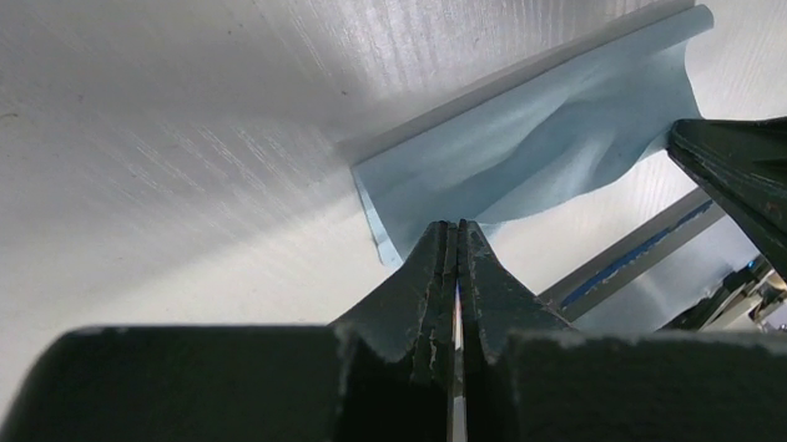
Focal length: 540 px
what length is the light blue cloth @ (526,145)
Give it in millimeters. 131 millimeters
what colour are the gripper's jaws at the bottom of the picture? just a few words black or very dark grey
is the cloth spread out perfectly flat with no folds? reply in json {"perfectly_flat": false, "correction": "the cloth is folded and has some wrinkles"}
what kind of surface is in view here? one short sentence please it's a pale, whitish surface with some light scuffs and specks.
